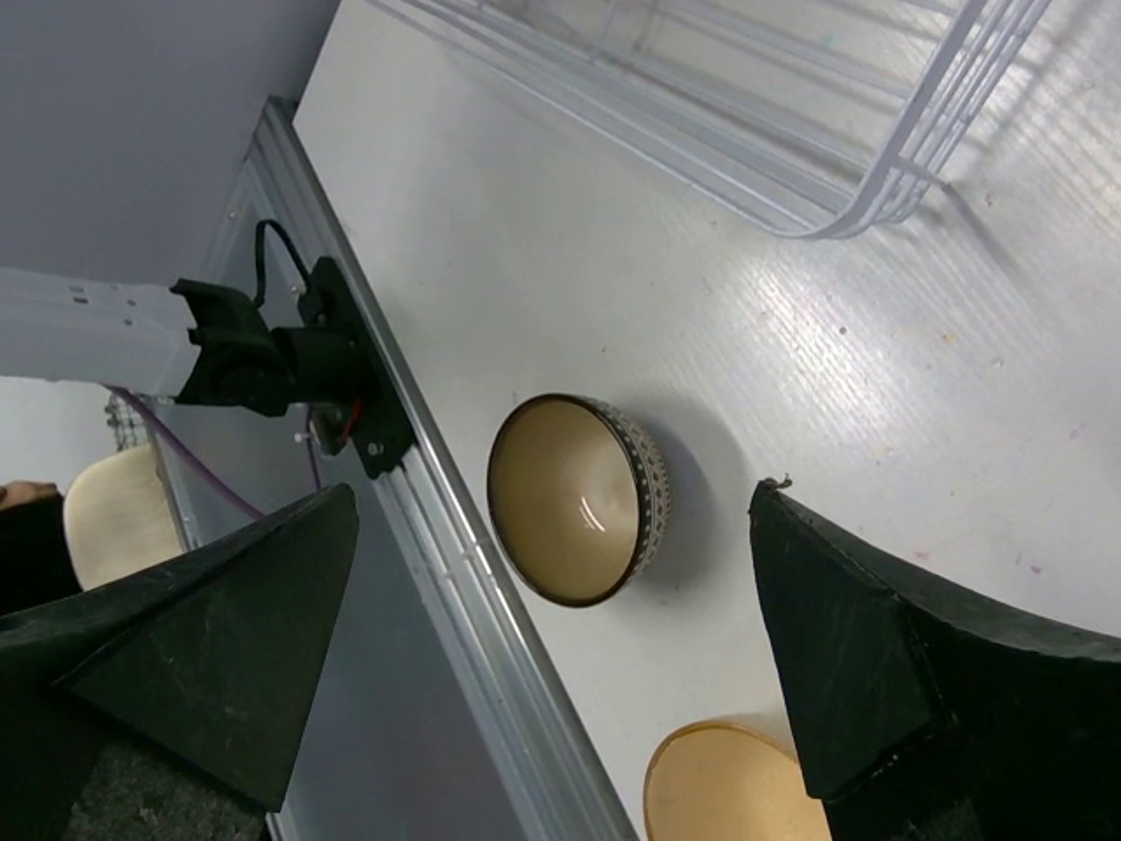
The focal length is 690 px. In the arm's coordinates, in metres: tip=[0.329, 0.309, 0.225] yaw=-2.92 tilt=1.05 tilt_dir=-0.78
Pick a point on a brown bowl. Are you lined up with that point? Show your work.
Brown bowl: pixel (577, 500)
Going straight down, the gripper lands at: (890, 441)
Offset right in the image ≈ -0.174 m
Offset up in the image ≈ -0.046 m
Image right, in the arm's axes = (cos(yaw), sin(yaw)) = (cos(-2.92), sin(-2.92)) = (-0.976, -0.220)
Image up, in the arm's axes = (-sin(yaw), cos(yaw)) = (0.220, -0.976)
Move = offset right · image right + offset up · image up = -0.174 · (-0.976, -0.220) + (-0.046) · (0.220, -0.976) = (0.160, 0.083) m
New position = tip + move = (0.329, 0.309) + (0.160, 0.083) = (0.489, 0.392) m
Length of the move = √(0.160² + 0.083²) = 0.180 m
Lined up (within 0.02 m)? 0.180 ≥ 0.02, so no
